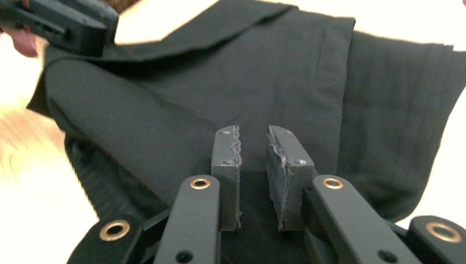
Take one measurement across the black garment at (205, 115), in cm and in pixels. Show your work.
Physical size: about 22.9 cm
Opposite edges: (45, 69), (427, 179)
Size in pixels = sqrt((427 - 45)^2 + (179 - 69)^2) = 398 px
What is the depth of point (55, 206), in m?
0.19
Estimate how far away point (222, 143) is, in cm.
9.1
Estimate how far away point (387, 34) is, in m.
0.22
